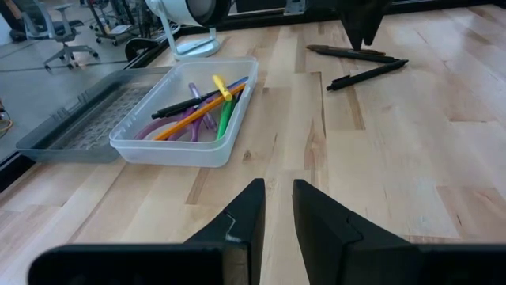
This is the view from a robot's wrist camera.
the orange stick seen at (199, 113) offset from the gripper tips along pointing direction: 207 millimetres.
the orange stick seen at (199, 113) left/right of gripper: Left.
